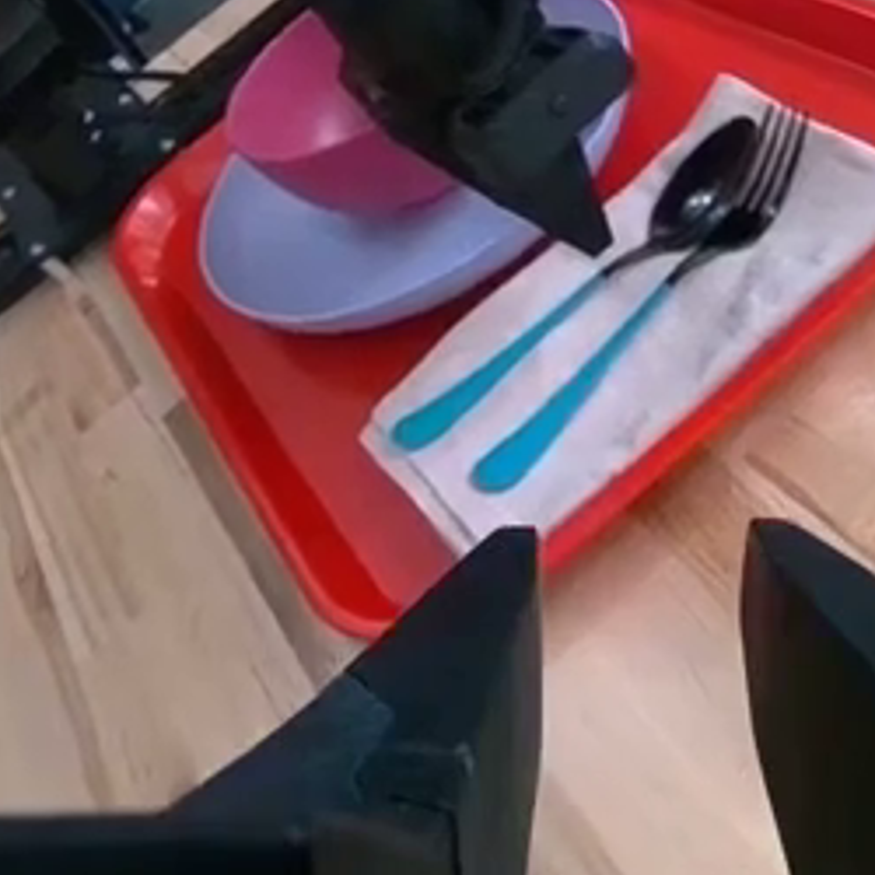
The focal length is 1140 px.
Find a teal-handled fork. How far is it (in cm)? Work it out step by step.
Pixel: (768, 180)
Edges: (496, 491), (807, 135)
Size in the image = √((807 - 496)² + (491 - 135)²) = 473 px
True size ≈ 19.8 cm
Depth = focal length × true size / size in the image = 1140 × 19.8 / 473 = 47.7 cm
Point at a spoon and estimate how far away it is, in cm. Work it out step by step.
Pixel: (691, 211)
Edges: (425, 446), (755, 142)
Size in the image = √((755 - 425)² + (446 - 142)²) = 449 px
True size ≈ 19.0 cm
Depth = focal length × true size / size in the image = 1140 × 19.0 / 449 = 48.2 cm
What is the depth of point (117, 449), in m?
0.59
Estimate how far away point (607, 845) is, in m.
0.35
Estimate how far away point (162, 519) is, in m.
0.54
